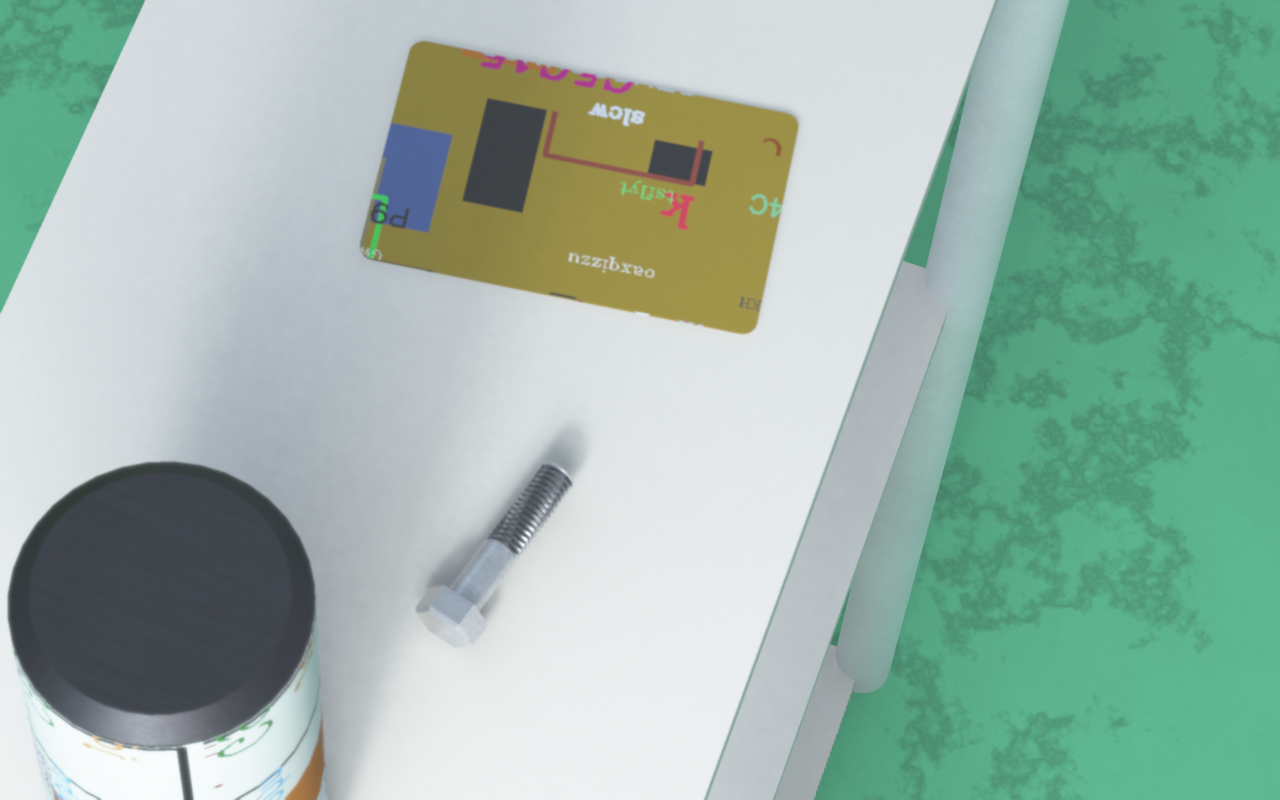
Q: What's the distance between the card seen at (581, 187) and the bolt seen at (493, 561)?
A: The distance separating the card seen at (581, 187) and the bolt seen at (493, 561) is roughly 93 mm.
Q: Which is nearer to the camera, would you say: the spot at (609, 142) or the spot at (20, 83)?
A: Of the spot at (609, 142) and the spot at (20, 83), nearest the camera position is the spot at (609, 142).
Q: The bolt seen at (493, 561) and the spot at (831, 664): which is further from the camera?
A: When the bolt seen at (493, 561) and the spot at (831, 664) are compared by camera distance, the farther is the spot at (831, 664).
